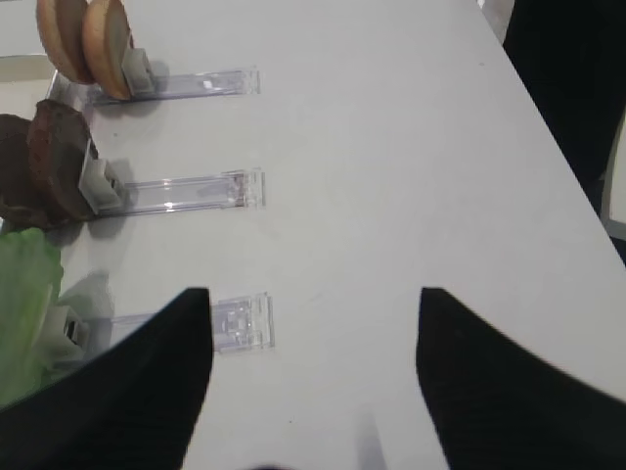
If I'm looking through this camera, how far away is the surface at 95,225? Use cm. 35.5 cm
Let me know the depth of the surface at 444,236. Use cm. 36.2 cm
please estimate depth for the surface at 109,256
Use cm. 34.1 cm
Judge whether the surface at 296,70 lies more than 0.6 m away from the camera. No
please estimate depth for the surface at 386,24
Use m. 0.537 m
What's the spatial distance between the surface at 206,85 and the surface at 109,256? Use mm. 206 mm
